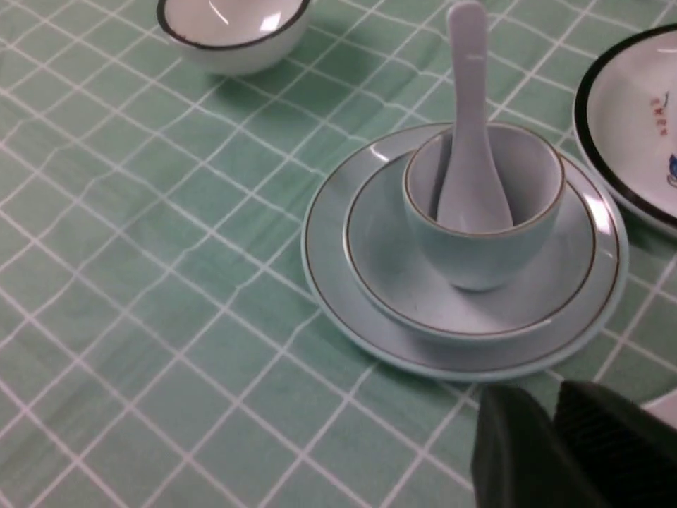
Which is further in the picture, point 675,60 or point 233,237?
point 675,60

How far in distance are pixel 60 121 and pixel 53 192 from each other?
71mm

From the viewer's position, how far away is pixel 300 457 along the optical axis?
337 mm

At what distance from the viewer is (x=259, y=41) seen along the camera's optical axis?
0.441m

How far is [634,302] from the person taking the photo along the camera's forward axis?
1.220ft

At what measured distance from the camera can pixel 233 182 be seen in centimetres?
44.3

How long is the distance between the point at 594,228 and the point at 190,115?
0.963 feet

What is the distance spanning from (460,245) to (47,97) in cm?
37.5

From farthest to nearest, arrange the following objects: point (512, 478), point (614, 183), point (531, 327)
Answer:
point (614, 183), point (531, 327), point (512, 478)

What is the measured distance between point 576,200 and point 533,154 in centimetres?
8.4

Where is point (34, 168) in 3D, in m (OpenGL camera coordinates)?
(-0.225, 0.063, -0.466)

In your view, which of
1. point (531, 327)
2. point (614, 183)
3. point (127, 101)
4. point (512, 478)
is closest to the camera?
point (512, 478)

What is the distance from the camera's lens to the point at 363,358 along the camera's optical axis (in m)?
0.363

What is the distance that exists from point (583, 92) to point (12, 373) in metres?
0.401

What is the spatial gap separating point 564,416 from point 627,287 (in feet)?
0.980

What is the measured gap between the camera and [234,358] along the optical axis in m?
0.370

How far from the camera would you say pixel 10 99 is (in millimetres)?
510

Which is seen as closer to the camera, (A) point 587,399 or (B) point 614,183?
(A) point 587,399

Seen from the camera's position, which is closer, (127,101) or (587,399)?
(587,399)

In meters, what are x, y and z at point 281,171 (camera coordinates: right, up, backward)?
(-0.040, 0.057, -0.445)

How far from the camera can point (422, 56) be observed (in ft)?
1.623

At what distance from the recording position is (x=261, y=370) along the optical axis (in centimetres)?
36.6

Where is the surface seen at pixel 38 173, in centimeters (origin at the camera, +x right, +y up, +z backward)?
(-22.1, 5.9, -46.3)
